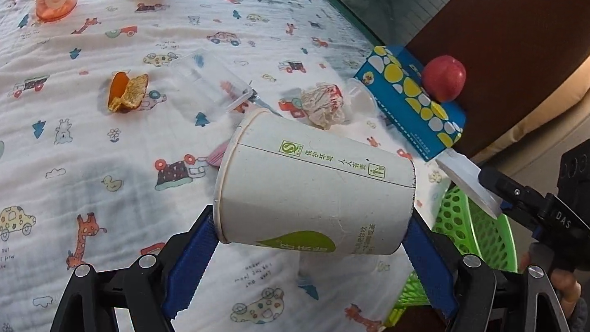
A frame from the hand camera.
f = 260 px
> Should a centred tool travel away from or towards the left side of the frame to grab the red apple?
away from
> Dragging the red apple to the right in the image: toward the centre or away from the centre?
away from the centre
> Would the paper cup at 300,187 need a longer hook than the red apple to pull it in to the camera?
no
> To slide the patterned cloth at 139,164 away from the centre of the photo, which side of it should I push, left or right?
right
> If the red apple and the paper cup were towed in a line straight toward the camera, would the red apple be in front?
no
